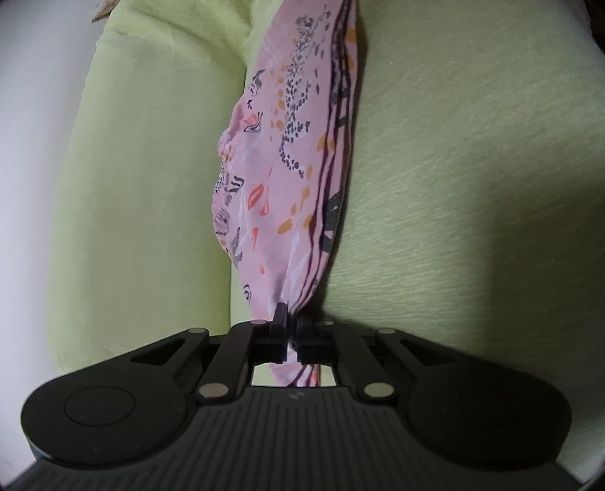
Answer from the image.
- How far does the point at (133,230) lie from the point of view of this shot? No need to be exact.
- 20 inches
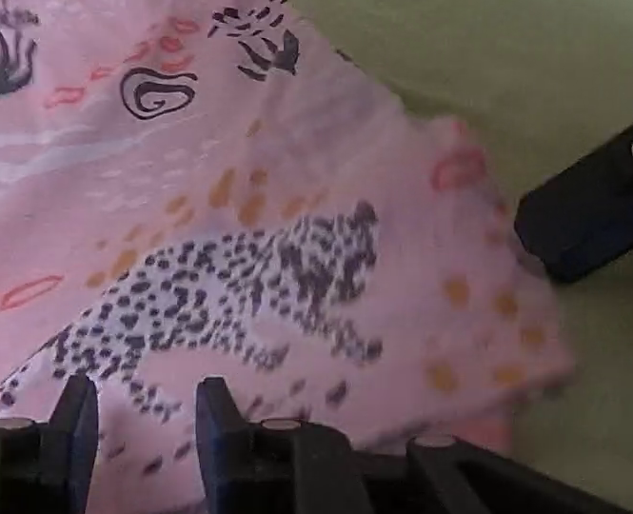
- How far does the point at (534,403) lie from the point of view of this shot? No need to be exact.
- 8 inches
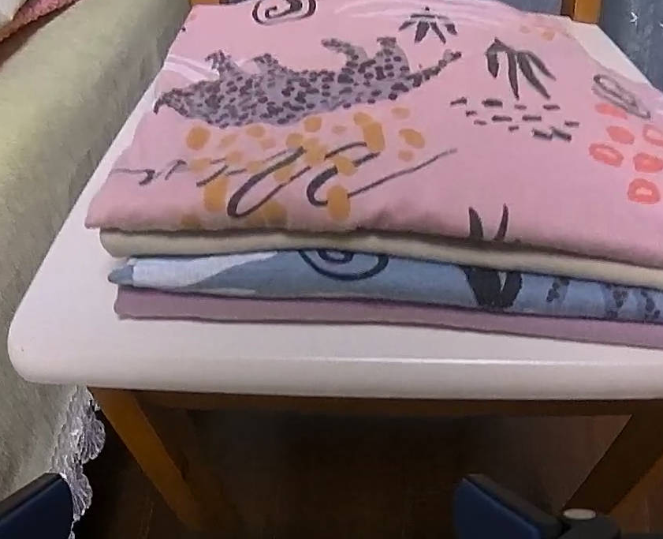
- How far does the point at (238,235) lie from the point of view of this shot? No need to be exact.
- 8 inches
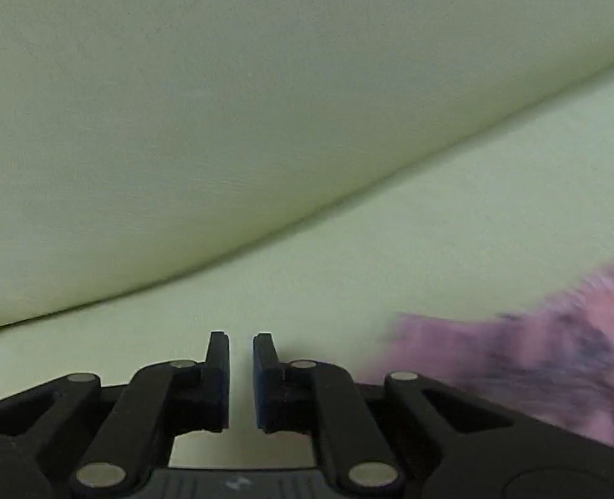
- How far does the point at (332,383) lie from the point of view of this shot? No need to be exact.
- 4 inches
